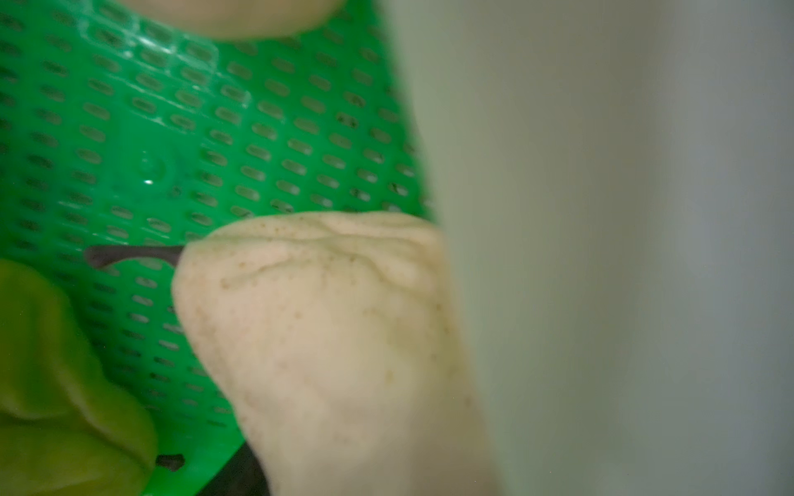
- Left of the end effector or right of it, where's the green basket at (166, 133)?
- Left
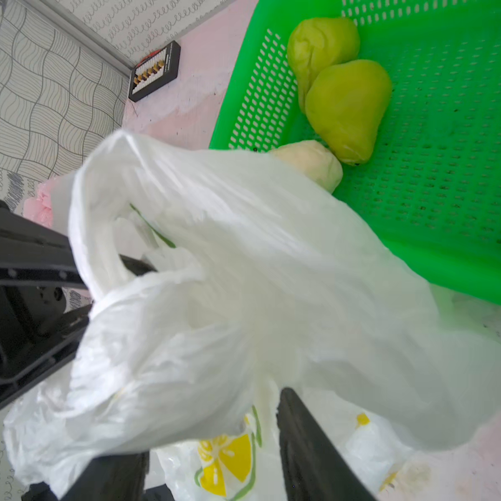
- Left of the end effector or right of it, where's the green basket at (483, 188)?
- Right
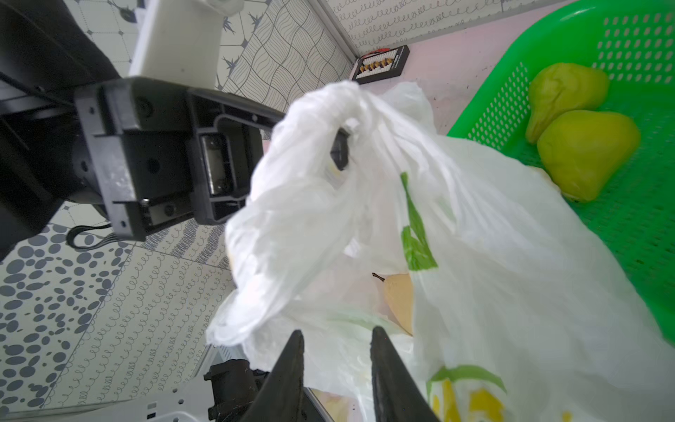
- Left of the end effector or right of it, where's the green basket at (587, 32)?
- Right
